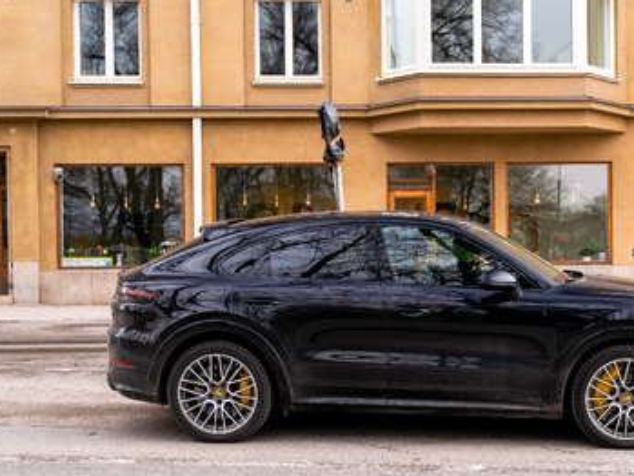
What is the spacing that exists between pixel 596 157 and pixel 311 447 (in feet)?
48.6

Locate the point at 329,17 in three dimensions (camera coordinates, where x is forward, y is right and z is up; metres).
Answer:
(20.63, 0.28, 4.64)

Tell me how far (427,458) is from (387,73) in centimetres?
1444

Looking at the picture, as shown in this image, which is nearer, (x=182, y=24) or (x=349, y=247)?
(x=349, y=247)

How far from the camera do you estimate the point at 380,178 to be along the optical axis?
20.5 metres

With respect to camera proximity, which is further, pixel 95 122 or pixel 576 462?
pixel 95 122

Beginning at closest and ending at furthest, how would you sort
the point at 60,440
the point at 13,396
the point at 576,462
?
the point at 576,462, the point at 60,440, the point at 13,396

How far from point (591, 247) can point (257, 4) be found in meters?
8.80

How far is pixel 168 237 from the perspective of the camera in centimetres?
2112

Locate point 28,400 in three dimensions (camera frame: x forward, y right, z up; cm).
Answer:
(927, -267, -152)

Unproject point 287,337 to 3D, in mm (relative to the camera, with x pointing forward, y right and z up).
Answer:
(6965, -205, -710)

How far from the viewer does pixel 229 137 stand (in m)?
20.8

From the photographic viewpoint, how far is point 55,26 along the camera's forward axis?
20946 millimetres

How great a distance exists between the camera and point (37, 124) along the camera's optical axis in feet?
68.8

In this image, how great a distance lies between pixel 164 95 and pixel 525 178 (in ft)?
25.6

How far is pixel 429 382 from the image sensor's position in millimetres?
6764

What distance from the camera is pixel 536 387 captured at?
6.63 meters

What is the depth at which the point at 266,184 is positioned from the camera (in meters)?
20.8

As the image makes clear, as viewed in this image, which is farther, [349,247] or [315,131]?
[315,131]

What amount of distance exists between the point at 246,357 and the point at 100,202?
48.5 ft

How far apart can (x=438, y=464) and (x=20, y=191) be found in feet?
53.7

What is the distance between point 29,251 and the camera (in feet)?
68.9

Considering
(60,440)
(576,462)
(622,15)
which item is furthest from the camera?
(622,15)
